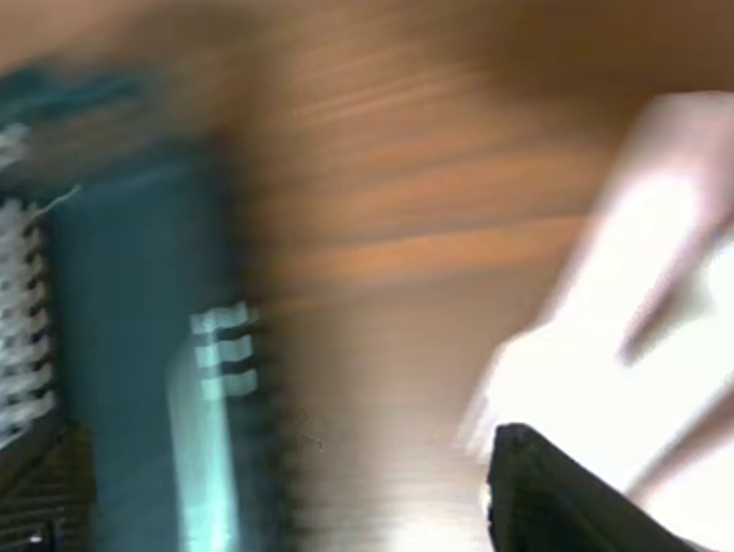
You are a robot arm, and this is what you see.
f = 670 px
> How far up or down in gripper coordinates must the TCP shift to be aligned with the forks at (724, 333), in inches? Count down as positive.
+2.5
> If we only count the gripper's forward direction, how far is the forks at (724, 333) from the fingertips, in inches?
5.1
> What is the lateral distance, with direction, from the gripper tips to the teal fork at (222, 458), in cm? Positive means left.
+2.8
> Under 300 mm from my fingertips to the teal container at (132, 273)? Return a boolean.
True
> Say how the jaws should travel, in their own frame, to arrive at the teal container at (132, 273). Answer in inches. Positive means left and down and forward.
+2.9, +3.1, +7.9
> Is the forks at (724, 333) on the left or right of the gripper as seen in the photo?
right
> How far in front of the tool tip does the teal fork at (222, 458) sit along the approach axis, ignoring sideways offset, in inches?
5.7
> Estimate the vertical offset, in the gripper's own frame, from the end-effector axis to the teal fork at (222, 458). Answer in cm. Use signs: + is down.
+13.5
